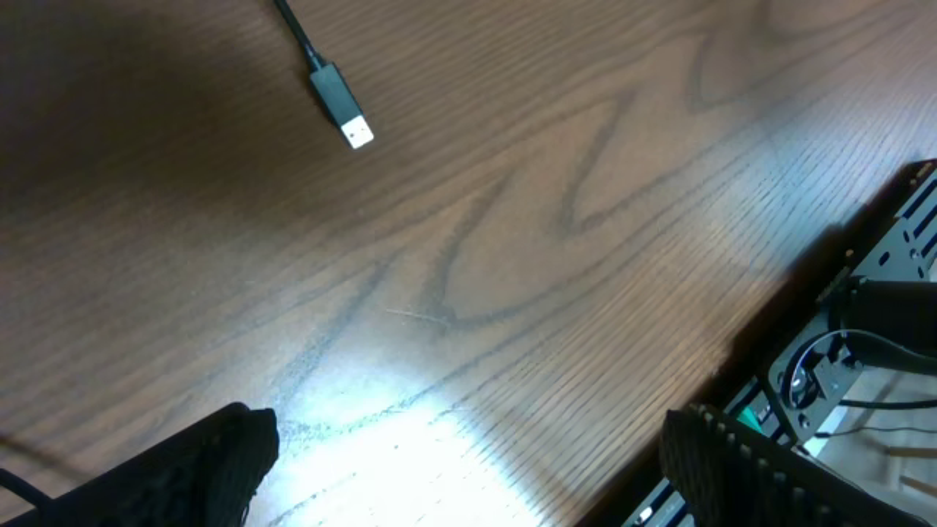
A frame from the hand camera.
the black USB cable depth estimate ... 8.8 in
